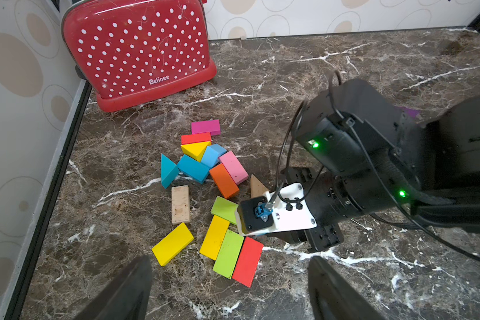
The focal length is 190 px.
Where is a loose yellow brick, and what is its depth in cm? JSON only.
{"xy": [172, 247], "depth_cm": 30.4}
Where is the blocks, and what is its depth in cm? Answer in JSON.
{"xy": [193, 168], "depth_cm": 36.5}
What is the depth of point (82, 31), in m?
0.308
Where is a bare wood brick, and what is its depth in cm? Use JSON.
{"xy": [180, 203], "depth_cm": 33.6}
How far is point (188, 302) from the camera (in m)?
0.285
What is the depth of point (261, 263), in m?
0.306
